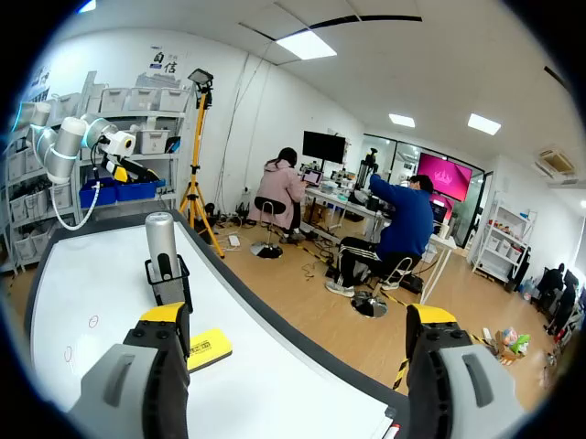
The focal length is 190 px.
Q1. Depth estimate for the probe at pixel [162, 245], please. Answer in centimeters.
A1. 25.8 centimeters

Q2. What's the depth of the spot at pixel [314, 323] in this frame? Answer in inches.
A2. 51.1 inches

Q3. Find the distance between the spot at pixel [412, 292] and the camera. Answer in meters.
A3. 1.829 meters

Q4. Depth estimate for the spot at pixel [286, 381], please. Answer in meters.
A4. 0.227 meters

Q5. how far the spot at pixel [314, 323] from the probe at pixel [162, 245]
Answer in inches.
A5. 51.2 inches

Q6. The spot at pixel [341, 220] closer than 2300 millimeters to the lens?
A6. No

